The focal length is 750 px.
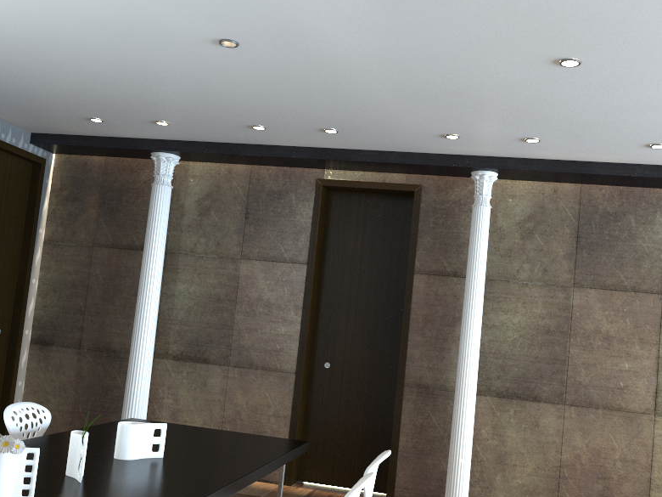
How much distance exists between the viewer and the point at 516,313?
6.50m

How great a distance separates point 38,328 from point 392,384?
3513 millimetres

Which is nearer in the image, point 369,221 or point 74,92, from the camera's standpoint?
point 74,92

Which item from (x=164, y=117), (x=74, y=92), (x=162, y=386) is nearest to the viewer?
(x=74, y=92)

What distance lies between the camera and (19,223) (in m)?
7.27

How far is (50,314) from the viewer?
740 centimetres

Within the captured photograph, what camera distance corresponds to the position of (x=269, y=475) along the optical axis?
676 cm

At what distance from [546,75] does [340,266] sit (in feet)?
10.6

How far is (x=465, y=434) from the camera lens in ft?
20.2

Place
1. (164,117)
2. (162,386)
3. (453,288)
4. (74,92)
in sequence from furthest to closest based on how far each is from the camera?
(162,386), (453,288), (164,117), (74,92)

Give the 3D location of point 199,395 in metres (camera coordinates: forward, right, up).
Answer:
(6.99, -1.23, -1.37)

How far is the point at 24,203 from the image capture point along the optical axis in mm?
7316

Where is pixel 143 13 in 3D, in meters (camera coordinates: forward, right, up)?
(4.04, -0.99, 1.25)

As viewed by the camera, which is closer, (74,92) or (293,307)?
(74,92)

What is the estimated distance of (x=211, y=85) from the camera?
16.9 feet

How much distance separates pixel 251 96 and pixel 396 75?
3.96ft

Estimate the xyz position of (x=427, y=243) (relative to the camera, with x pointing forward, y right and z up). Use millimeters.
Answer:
(6734, 863, 45)

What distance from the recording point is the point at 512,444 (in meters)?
6.37

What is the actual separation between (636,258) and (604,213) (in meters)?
0.47

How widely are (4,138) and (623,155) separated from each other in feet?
17.4

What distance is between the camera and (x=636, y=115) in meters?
4.85

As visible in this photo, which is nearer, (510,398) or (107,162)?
(510,398)

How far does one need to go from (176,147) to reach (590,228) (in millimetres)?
3730
